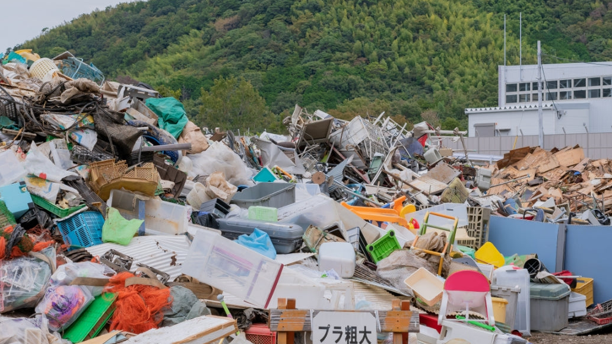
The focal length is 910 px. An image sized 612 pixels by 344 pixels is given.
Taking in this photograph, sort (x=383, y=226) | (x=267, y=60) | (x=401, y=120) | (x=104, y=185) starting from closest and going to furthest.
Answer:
(x=104, y=185), (x=383, y=226), (x=401, y=120), (x=267, y=60)

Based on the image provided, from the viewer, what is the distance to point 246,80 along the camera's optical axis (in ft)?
164

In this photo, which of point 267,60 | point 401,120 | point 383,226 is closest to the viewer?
point 383,226

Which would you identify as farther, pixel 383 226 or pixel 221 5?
pixel 221 5

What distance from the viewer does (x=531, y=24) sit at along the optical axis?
65.1 m

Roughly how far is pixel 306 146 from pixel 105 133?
6.41 meters

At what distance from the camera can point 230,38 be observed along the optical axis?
202 feet

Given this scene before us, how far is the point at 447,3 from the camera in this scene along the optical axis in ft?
216

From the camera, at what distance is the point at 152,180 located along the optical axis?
991cm

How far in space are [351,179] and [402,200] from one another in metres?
2.22

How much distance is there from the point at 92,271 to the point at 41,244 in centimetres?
80

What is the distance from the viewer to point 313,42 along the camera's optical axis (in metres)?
59.5

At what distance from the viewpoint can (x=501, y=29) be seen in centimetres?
6426

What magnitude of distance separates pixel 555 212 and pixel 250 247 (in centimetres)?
907

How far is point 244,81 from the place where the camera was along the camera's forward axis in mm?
46152

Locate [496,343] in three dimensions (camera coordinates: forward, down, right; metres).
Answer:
(8.23, 1.53, 1.71)

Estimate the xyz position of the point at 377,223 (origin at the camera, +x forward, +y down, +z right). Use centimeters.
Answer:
(1203, 68, 95)

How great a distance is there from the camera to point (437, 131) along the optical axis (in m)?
25.8

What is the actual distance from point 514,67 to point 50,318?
40.6 m

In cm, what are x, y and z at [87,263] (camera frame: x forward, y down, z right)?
(798, 80, -192)

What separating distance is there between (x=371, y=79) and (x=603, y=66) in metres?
18.2
